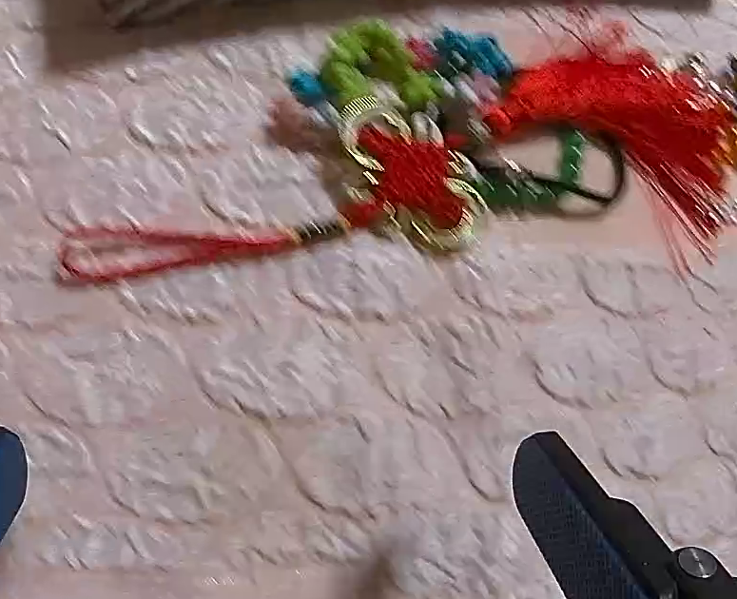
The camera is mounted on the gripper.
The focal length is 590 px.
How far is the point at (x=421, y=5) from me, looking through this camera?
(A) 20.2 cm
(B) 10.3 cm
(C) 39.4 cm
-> (A) 20.2 cm
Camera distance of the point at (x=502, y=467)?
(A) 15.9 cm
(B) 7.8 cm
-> (A) 15.9 cm
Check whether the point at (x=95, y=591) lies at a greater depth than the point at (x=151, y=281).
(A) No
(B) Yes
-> (A) No
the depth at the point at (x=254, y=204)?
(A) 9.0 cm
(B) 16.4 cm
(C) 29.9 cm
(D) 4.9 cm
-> (B) 16.4 cm
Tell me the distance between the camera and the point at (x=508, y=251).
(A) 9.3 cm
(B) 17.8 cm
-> (B) 17.8 cm
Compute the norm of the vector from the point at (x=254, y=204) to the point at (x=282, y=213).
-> 0.9 cm.
